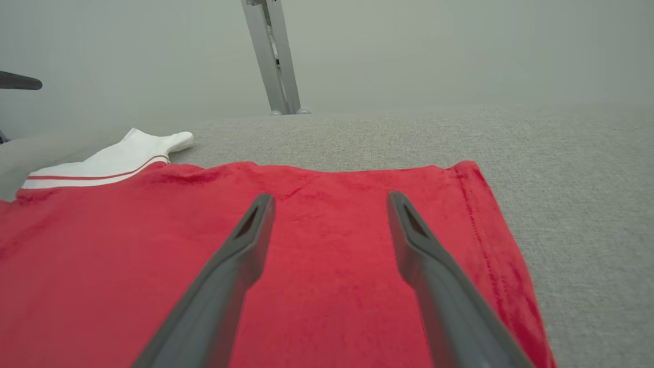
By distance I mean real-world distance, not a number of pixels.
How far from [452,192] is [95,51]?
0.879m

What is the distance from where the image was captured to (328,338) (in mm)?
135

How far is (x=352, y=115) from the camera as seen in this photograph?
1.088 ft

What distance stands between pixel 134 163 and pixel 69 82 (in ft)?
2.394

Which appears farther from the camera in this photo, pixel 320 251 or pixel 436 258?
pixel 320 251

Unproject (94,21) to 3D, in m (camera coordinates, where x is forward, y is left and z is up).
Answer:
(0.613, 0.543, 0.380)

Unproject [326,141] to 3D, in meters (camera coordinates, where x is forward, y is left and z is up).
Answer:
(0.283, 0.001, 0.043)

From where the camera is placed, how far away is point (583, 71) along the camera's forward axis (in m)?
0.541

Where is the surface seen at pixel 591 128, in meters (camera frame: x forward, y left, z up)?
(0.260, -0.248, 0.052)

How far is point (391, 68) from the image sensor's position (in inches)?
23.36

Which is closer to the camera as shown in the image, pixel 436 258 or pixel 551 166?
pixel 436 258

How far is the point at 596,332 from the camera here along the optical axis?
126 millimetres

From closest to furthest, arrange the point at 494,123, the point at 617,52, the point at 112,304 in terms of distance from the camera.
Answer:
the point at 112,304, the point at 494,123, the point at 617,52

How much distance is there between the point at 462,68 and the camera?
22.60 inches

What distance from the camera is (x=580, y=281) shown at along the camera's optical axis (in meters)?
0.145

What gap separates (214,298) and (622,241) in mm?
220

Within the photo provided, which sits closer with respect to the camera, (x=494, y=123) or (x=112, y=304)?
(x=112, y=304)

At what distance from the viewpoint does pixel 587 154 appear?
0.743 feet

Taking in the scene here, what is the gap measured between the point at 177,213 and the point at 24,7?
861 mm

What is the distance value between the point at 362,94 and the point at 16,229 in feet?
1.950

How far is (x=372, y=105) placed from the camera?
0.652 metres

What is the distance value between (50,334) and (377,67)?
0.618 m

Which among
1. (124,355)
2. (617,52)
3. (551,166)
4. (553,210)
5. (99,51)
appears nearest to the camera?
(124,355)
